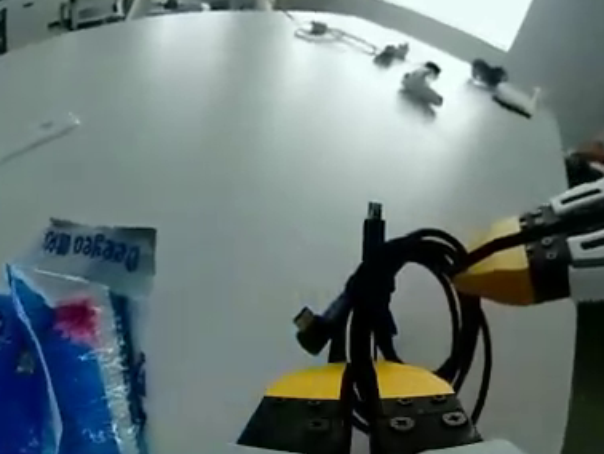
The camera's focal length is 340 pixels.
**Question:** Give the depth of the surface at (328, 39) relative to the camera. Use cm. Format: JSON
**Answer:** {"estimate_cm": 88.7}

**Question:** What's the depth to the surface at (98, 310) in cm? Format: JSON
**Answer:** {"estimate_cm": 17.5}

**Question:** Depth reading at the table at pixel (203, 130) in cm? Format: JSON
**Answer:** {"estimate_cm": 37.3}

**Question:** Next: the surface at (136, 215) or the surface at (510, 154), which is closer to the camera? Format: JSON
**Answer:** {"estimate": "surface at (136, 215)"}

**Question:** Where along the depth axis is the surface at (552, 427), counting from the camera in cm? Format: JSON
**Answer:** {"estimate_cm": 17.3}

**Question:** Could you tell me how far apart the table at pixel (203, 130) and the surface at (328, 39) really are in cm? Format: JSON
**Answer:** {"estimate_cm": 69.9}

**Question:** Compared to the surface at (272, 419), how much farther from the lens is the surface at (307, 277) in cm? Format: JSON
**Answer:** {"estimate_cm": 17.7}

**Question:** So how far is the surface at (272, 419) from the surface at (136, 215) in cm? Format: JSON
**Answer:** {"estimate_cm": 23.4}

